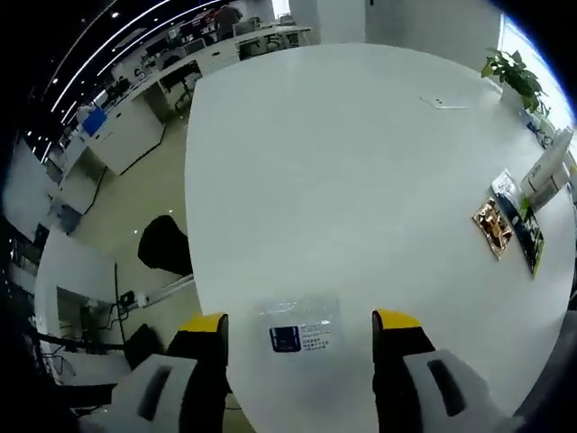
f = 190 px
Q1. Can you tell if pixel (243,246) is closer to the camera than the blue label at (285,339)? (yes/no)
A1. No.

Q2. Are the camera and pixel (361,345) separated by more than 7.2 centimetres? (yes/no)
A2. Yes.

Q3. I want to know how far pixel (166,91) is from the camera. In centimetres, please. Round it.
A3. Approx. 180 centimetres.

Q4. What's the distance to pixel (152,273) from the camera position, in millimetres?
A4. Approx. 1014 millimetres.

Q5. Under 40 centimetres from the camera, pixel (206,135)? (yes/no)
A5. Yes.

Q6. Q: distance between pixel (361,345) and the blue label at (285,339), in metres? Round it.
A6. Approx. 0.06 metres.

